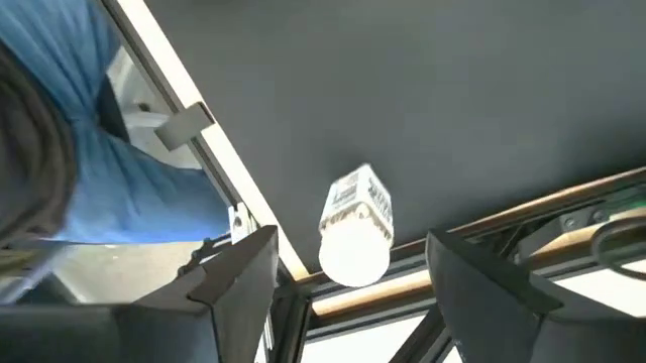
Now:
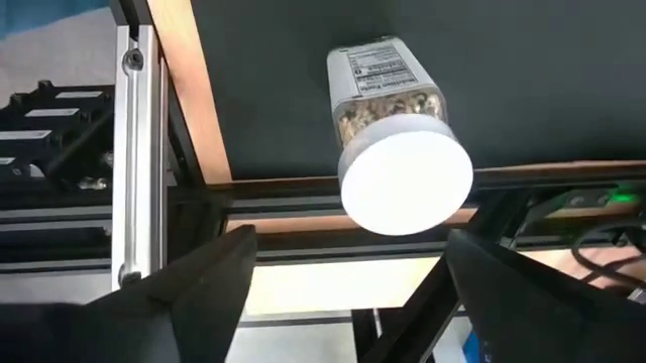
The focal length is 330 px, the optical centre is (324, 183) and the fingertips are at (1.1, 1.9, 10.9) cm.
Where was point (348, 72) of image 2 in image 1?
[331, 198]
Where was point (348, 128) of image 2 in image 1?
[324, 233]
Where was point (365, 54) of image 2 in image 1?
[344, 183]
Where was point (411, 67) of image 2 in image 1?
[358, 188]
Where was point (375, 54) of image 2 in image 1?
[348, 182]
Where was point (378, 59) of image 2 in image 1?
[347, 186]
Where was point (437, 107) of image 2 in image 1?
[364, 211]
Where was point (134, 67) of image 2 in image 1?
[238, 225]
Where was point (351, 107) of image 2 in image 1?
[324, 223]
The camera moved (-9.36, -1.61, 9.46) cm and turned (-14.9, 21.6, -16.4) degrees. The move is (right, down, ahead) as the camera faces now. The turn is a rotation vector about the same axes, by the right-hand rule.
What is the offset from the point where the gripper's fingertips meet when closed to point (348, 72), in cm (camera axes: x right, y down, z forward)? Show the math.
Same point in image 1: (331, 198)
Lens distortion: small
Without the rotation = (331, 198) rotated by (14.9, -21.6, 16.4) degrees = (209, 92)
Disparity in x = 209 − 348 = -139 px
Pixels from centre = 209 − 324 = -115 px
Depth = (focal length × move right − pixels from centre × move ahead) ÷ disparity = (330 × (-9.36) − (-115) × 9.46) ÷ (-139) = (-3088.8 − (-1087.9)) ÷ (-139) = -2000.9 ÷ (-139) = 14.4 cm
Right of the camera = (x − centre x) × depth ÷ focal length = (348 − 324) × 14.4 ÷ 330 = 1.0 cm
Down from the camera = (y − centre y) × depth ÷ focal length = (72 − 183) × 14.4 ÷ 330 = -4.8 cm
From the fingertips = (right, down, depth) − fingertips = (1.0, -4.8, 14.4) − (1.1, 1.9, 10.9) = (-0.1, -6.7, 3.5) cm
If I closed now, would that point be between the fingertips? no
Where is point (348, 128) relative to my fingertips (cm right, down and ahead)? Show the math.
Same point in image 1: (324, 233)
Lens distortion: small
Without the rotation = (324, 233) rotated by (14.9, -21.6, 16.4) degrees = (192, 126)
Disparity in x = 192 − 348 = -156 px
Pixels from centre = 192 − 324 = -132 px
Depth = (focal length × move right − pixels from centre × move ahead) ÷ disparity = (330 × (-9.36) − (-132) × 9.46) ÷ (-156) = (-3088.8 − (-1248.72)) ÷ (-156) = -1840.08 ÷ (-156) = 11.8 cm
Right of the camera = (x − centre x) × depth ÷ focal length = (348 − 324) × 11.8 ÷ 330 = 0.9 cm
Down from the camera = (y − centre y) × depth ÷ focal length = (128 − 183) × 11.8 ÷ 330 = -2.0 cm
From the fingertips = (right, down, depth) − fingertips = (0.9, -2.0, 11.8) − (1.1, 1.9, 10.9) = (-0.2, -3.9, 0.9) cm
If I closed now, would that point be between the fingertips? no
